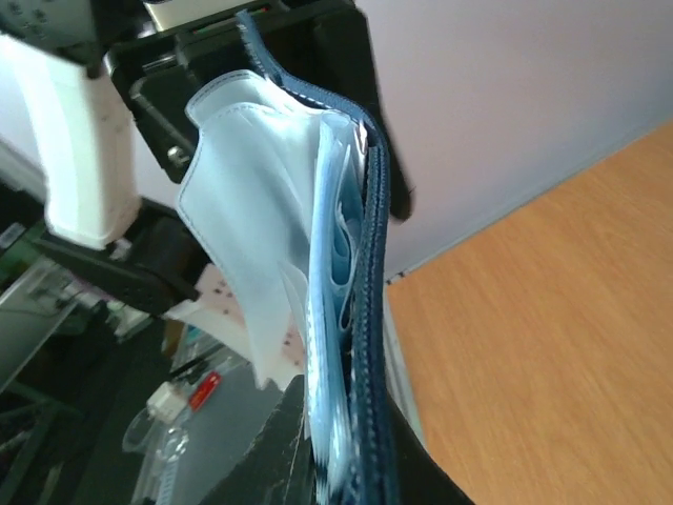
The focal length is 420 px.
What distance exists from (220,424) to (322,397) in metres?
0.828

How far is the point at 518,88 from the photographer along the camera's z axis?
2.134 feet

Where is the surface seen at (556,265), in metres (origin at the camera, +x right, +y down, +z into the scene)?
(0.315, 0.023, 0.579)

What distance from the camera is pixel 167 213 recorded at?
0.416m

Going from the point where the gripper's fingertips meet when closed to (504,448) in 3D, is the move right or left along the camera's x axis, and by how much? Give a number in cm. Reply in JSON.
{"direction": "right", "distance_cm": 19.3}

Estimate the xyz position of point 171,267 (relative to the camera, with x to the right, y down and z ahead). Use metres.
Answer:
(-0.151, 0.017, 0.386)

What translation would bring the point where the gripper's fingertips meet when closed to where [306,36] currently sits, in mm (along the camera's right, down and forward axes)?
(-11, -116, 63)

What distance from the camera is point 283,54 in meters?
0.157

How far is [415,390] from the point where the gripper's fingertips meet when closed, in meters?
0.534

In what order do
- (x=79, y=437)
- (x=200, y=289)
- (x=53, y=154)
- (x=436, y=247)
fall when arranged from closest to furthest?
(x=53, y=154) < (x=200, y=289) < (x=436, y=247) < (x=79, y=437)

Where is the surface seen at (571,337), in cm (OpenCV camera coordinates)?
(29.0, 10.7, 50.0)

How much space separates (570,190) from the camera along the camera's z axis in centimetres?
65.2

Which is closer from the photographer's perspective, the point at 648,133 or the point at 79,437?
the point at 648,133

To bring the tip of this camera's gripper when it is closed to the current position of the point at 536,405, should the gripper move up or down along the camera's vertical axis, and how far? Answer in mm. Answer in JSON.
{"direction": "down", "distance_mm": 147}

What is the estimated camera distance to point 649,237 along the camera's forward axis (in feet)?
1.715

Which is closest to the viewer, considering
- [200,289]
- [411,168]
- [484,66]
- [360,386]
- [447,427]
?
[360,386]

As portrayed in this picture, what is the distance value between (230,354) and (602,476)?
740 millimetres

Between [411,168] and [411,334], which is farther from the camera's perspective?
[411,168]

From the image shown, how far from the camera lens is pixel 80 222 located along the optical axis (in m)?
0.342

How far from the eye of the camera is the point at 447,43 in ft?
1.988

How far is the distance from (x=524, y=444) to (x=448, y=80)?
0.513 m

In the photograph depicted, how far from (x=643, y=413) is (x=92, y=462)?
3.081 metres

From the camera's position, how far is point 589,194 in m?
0.625

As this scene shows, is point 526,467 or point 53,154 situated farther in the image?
point 526,467

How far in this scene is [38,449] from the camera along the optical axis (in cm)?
296.4

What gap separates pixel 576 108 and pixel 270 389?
726mm

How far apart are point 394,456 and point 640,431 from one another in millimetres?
473
